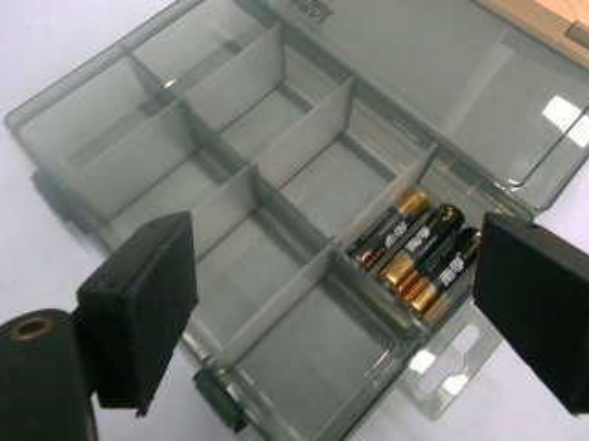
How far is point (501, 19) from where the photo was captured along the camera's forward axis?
0.24 m

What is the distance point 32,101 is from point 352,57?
167 mm

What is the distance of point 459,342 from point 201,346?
0.11 m

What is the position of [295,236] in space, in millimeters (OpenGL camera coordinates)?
(1, -8, -195)

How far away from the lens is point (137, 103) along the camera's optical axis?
0.23 metres

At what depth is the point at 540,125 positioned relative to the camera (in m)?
0.21

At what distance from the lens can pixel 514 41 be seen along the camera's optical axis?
0.23m

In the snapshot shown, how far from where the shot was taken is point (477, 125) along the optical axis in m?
0.21

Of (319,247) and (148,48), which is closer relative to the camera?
(319,247)

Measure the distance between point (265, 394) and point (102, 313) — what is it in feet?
0.41

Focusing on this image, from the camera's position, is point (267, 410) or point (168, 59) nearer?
point (267, 410)

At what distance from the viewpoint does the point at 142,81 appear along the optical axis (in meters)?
0.21

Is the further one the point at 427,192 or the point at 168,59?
the point at 168,59

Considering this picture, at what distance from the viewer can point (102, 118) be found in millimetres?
216

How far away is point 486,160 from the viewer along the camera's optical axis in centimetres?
20.6

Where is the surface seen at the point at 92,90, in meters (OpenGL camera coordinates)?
(-0.101, 0.065, -0.199)

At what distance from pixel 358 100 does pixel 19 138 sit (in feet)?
0.51

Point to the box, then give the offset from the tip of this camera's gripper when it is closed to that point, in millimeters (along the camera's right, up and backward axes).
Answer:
(184, 138), offset (-65, 48, -89)
